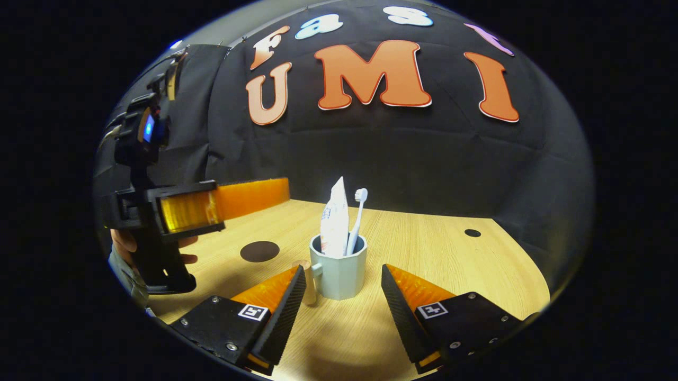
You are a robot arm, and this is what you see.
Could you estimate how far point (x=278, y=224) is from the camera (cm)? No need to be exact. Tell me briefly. The depth is 49 cm.
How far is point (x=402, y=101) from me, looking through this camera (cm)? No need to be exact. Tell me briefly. It's 39 cm away.
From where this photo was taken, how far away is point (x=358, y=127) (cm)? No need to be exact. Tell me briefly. Somewhere near 48 cm.
